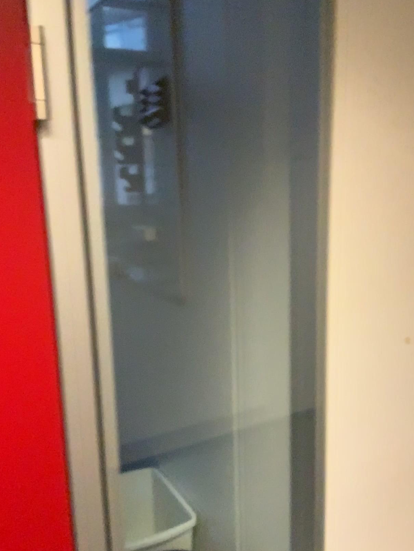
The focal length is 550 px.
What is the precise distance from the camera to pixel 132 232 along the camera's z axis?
203cm

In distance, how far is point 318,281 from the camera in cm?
108

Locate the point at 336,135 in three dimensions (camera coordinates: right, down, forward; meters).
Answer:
(0.24, -0.26, 1.04)

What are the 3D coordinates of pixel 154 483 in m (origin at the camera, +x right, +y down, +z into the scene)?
(-0.20, 0.80, 2.12)

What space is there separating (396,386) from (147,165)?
3.44 feet

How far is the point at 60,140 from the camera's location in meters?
0.79

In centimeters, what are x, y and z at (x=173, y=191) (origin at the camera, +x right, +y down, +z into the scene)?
(-10, -26, 170)

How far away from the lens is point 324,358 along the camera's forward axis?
1.11 meters

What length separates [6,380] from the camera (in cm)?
81

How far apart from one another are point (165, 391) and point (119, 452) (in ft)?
1.84

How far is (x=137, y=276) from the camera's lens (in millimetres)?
2043

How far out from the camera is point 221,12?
1.37 m

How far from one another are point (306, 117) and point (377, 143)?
0.16 m

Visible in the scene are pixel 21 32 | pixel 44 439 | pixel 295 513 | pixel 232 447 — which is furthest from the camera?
pixel 232 447

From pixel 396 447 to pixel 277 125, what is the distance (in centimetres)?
78

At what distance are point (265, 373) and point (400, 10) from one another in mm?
854

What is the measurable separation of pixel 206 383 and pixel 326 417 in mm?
598

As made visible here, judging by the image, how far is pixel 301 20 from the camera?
1.04 meters

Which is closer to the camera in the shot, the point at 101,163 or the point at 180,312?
the point at 180,312

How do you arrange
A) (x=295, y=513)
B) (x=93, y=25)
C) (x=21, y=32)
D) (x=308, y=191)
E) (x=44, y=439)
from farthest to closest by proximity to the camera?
(x=93, y=25)
(x=295, y=513)
(x=308, y=191)
(x=44, y=439)
(x=21, y=32)

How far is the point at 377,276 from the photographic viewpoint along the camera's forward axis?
1148mm

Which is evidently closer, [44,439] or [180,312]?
[44,439]

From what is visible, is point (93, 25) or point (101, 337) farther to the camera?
point (93, 25)
